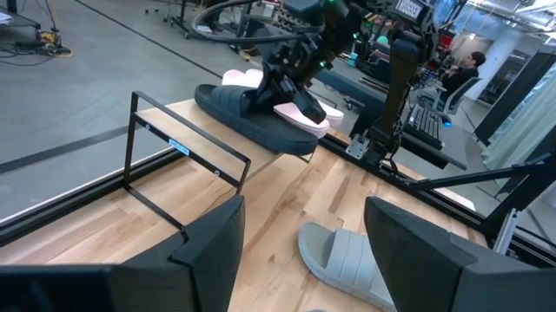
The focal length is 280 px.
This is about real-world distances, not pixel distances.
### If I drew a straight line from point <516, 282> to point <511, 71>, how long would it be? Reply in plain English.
Estimated: 559.1 centimetres.

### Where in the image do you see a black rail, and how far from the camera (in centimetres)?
<201, 161>, 36.1 centimetres

